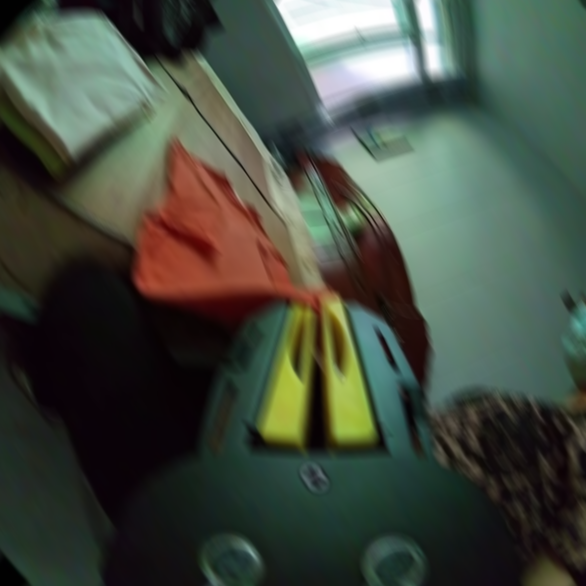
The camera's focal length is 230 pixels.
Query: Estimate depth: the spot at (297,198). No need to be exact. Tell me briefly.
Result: Somewhere near 234cm.
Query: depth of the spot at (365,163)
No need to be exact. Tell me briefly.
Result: I'd estimate 258cm.
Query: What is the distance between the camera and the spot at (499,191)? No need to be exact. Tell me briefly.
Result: Close to 165cm.
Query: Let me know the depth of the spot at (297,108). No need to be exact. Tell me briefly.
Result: Its depth is about 258cm.
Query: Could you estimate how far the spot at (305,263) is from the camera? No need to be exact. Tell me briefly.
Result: Approximately 170cm.
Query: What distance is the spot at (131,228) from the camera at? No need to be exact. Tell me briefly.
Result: Looks like 36cm.
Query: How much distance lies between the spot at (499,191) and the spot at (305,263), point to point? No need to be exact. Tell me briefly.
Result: It comes to 230cm.
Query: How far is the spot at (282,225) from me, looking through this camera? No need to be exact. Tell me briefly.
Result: It's 164cm away.
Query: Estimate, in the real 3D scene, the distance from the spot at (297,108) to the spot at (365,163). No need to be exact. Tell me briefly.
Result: The distance is about 128cm.
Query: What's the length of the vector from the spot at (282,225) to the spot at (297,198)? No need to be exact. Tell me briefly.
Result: I'd say 88cm.
